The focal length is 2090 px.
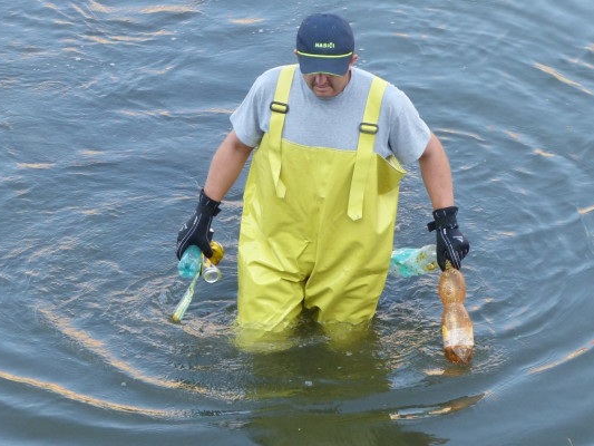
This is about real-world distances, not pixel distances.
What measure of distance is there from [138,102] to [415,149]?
7.90 metres

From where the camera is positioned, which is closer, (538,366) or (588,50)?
(538,366)

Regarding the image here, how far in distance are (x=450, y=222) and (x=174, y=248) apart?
3590 mm

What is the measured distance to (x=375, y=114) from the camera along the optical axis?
10.4 m

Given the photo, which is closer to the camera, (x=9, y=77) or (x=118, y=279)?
(x=118, y=279)

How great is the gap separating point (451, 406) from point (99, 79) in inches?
331

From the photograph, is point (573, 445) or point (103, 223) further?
point (103, 223)

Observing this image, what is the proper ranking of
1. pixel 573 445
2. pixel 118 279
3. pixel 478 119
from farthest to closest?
pixel 478 119 > pixel 118 279 > pixel 573 445

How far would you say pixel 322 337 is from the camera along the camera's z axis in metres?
12.3

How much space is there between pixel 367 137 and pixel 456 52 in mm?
9395

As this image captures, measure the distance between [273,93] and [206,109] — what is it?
24.7 feet

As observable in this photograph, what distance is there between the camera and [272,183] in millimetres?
10876

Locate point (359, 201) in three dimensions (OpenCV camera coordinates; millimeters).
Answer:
(317, -110, 10623)

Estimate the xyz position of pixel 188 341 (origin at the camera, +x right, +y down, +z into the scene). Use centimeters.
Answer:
(-64, 71, 1247)

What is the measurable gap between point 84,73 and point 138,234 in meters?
4.62

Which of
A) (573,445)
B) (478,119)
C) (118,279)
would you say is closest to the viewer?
(573,445)

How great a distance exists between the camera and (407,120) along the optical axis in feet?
34.4

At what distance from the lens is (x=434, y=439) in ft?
35.3

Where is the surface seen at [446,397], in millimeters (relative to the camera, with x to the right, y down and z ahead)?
(813, 950, 11385)

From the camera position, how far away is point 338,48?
395 inches

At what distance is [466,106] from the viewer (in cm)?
1813

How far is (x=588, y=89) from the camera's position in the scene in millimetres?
18357

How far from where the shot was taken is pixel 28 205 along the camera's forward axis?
15.1 m
